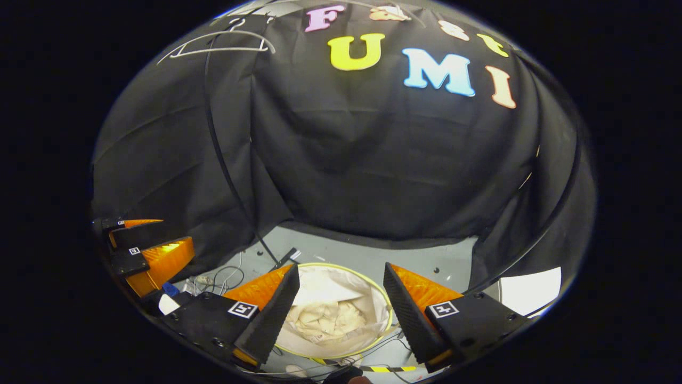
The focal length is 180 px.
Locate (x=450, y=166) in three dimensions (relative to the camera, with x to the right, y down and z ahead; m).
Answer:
(0.516, -0.162, 0.688)

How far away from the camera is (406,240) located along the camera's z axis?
0.938 meters

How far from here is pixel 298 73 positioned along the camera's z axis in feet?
1.964

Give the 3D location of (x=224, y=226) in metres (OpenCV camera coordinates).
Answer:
(-0.655, 0.194, 0.770)

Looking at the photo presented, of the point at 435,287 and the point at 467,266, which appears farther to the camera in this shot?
the point at 467,266

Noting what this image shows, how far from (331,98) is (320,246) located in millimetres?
861

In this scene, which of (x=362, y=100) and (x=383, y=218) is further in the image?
(x=383, y=218)

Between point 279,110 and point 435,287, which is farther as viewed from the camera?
point 279,110

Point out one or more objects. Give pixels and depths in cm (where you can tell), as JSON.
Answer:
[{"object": "laundry hamper", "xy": [371, 286]}, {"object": "cream clothes", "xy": [327, 317]}, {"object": "thin black pole", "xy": [218, 149], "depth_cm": 42.1}, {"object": "grey floor", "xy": [415, 261], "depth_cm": 80.5}, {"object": "yellow-and-black striped tape", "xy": [386, 369]}, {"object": "bare white hanger", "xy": [224, 45]}]

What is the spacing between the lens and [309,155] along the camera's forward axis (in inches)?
31.74

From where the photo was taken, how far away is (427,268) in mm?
759

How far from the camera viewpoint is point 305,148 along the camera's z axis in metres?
0.789

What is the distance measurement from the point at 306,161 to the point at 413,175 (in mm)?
531

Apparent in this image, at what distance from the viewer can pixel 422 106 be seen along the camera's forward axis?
1.950ft

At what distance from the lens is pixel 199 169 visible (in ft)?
1.924

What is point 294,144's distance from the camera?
79.3 cm

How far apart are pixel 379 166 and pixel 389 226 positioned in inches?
15.87

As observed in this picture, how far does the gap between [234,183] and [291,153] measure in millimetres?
346
